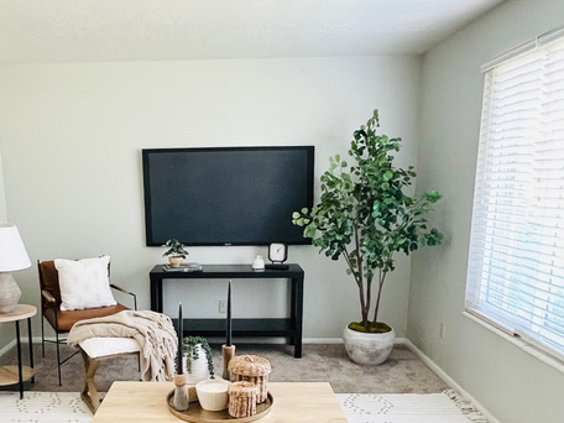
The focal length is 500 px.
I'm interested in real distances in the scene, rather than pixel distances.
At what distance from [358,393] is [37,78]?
3.48 metres

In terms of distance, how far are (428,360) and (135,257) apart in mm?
2530

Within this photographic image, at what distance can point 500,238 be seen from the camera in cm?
309

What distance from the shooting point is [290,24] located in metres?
3.37

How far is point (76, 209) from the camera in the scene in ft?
13.6

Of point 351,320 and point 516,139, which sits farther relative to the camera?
point 351,320

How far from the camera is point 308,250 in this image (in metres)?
4.39

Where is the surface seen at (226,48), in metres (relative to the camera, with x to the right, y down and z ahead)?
(-0.45, -1.15, 3.90)

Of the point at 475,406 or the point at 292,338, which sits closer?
the point at 475,406

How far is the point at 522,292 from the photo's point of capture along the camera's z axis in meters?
2.83

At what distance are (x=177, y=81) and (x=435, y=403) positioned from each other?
3.07 meters

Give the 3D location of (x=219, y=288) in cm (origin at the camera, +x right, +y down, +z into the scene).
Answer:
(-58, 70, 429)

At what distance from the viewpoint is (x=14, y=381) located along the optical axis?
9.78 ft

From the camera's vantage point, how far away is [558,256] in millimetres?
2547

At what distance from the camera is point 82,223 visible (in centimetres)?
414

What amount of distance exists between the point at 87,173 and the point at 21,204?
2.11 ft

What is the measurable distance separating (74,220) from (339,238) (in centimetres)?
222

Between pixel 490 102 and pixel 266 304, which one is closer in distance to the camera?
pixel 490 102

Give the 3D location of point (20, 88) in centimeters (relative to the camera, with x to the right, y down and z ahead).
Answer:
(-218, -99, 404)

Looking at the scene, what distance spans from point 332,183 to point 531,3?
4.93ft

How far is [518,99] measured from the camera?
3024 mm
